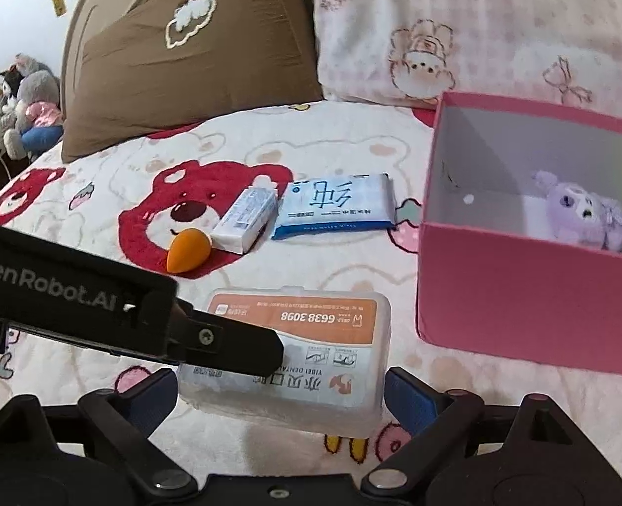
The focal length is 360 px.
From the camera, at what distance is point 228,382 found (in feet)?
0.401

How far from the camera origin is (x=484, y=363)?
226 millimetres

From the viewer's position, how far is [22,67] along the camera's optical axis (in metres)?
0.982

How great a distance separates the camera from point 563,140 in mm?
282

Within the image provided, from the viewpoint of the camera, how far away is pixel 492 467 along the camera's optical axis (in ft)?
0.171

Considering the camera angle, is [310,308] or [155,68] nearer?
[310,308]

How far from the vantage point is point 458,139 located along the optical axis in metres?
0.334

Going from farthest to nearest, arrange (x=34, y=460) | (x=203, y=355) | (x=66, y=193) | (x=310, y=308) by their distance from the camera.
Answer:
1. (x=66, y=193)
2. (x=310, y=308)
3. (x=203, y=355)
4. (x=34, y=460)

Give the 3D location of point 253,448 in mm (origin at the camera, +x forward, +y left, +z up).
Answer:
(211, 35, -126)

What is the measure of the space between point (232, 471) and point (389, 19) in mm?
572

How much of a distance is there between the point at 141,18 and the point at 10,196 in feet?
1.712

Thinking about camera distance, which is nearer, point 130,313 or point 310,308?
point 130,313

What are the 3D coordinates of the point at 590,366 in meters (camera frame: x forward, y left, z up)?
(0.194, -0.200, -0.072)

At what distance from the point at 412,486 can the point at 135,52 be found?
85.2cm

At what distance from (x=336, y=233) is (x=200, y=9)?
51.9cm

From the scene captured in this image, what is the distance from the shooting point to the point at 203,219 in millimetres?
421

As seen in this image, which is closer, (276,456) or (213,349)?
(213,349)

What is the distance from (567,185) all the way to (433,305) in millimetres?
209

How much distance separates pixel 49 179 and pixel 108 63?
11.86 inches

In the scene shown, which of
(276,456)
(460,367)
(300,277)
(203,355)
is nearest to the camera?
(203,355)

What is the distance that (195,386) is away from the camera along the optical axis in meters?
0.123

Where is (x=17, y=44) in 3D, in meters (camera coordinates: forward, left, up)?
(0.974, 1.183, 0.931)

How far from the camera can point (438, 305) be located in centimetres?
21.7
